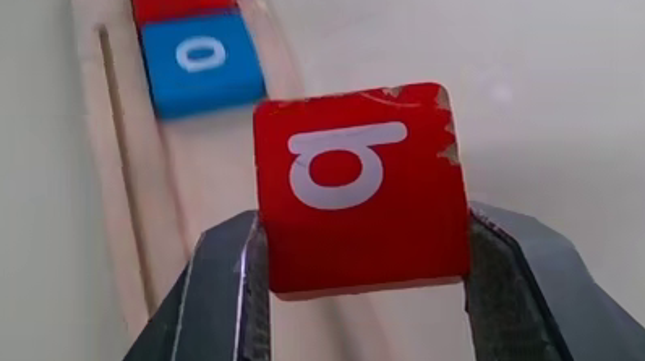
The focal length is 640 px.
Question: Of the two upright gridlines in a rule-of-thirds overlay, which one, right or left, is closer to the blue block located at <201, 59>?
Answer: left

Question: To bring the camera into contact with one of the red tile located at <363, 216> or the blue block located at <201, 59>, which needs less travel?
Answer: the red tile

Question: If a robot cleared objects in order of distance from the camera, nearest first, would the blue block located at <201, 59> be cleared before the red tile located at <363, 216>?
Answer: no

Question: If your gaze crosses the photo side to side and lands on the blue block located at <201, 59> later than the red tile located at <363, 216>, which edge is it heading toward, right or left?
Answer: left

